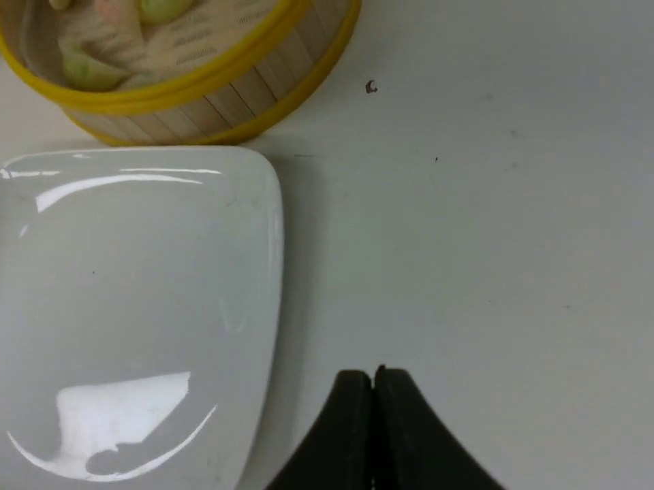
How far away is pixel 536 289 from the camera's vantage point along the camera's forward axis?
348mm

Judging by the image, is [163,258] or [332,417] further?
[163,258]

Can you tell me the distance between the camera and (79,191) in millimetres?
462

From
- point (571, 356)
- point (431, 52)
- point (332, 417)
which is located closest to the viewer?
point (332, 417)

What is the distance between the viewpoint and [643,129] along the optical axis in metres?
0.361

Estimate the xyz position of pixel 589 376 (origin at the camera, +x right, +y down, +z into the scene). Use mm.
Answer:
(140, 70, 324)

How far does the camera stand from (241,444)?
361mm

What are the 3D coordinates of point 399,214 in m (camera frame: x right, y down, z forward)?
(0.046, -0.020, 0.388)

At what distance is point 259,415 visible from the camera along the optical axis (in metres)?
0.360

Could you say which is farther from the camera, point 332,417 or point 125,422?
point 125,422

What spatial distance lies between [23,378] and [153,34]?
0.256 metres

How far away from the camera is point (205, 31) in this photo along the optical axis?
0.444 m

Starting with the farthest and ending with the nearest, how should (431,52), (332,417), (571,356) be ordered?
(431,52) > (571,356) > (332,417)

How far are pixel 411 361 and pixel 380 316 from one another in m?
0.033

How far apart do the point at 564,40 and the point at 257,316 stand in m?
0.264

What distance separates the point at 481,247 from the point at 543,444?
115 millimetres

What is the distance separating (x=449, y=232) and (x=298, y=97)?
14.5 centimetres

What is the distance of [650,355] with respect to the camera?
0.319 metres

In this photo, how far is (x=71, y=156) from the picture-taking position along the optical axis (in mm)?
459

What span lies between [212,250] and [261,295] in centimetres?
5.1

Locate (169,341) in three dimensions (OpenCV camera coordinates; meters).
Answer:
(-0.101, 0.062, 0.400)

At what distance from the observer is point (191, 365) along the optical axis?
0.390 meters

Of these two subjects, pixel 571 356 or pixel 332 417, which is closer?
pixel 332 417
